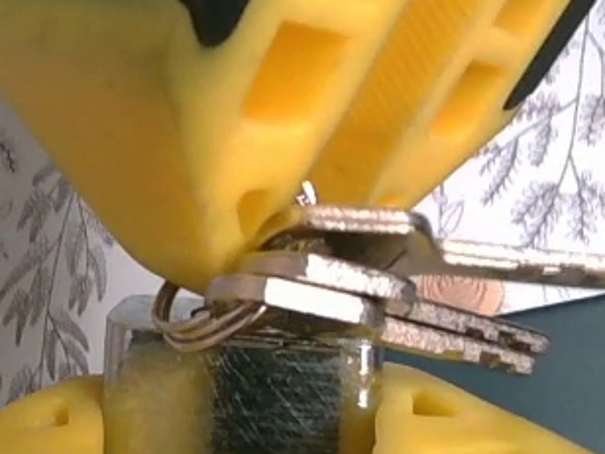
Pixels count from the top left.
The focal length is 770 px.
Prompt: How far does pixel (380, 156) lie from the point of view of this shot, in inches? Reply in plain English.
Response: From the viewpoint of this photo, pixel (380, 156) is 3.3 inches away.

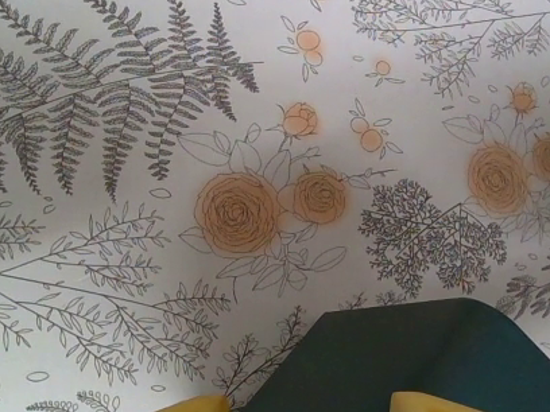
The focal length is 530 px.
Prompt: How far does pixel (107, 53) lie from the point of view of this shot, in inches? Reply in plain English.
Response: From the viewpoint of this photo, pixel (107, 53) is 9.7 inches away.

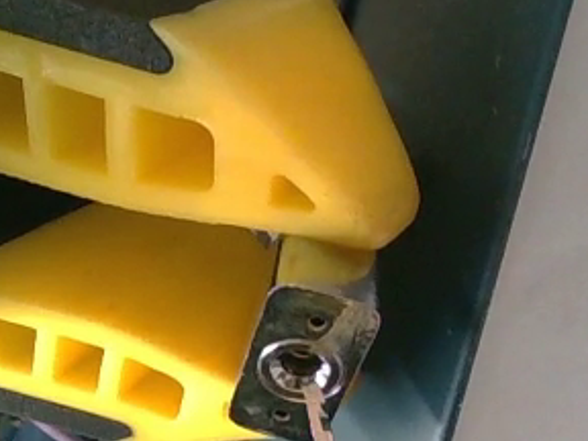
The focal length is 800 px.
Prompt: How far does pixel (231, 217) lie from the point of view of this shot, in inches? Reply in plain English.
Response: From the viewpoint of this photo, pixel (231, 217) is 4.1 inches away.

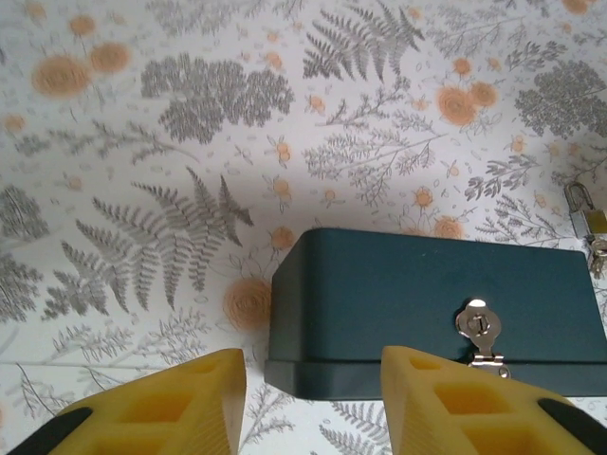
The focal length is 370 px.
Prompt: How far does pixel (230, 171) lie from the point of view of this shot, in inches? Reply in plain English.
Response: From the viewpoint of this photo, pixel (230, 171) is 12.1 inches away.

